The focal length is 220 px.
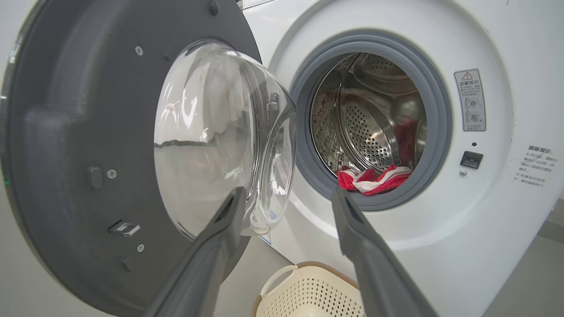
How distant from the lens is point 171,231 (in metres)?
0.242

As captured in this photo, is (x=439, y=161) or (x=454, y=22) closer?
(x=454, y=22)

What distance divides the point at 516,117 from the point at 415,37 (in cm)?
16.9

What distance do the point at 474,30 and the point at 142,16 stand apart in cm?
36.7

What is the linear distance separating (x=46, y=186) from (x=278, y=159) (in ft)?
0.944

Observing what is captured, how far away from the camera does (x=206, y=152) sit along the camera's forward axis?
25.3 cm

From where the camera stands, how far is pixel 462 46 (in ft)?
0.883

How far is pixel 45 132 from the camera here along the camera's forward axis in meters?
0.133

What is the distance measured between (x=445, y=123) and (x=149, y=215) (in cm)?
39.9

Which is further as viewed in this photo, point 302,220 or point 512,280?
point 302,220

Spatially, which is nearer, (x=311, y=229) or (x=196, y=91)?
(x=196, y=91)

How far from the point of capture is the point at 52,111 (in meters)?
0.140

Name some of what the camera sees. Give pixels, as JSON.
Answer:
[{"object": "clothes", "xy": [374, 179]}]

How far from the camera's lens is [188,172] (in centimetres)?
24.0

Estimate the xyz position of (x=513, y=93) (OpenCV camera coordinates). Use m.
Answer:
(0.270, -0.097, 0.237)

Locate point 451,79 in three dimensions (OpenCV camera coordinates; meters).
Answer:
(0.235, -0.134, 0.290)

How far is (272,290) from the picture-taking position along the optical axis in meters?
0.499

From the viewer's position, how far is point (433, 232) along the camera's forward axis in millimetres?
365
